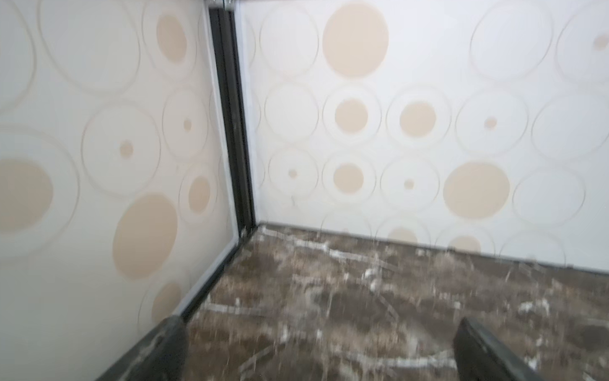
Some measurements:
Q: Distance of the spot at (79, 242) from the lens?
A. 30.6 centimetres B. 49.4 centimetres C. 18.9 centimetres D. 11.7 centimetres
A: A.
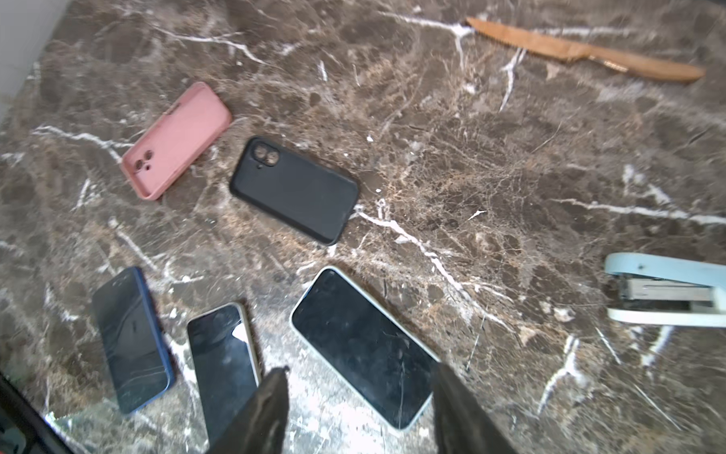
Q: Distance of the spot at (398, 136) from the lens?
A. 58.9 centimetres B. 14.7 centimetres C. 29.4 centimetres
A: C.
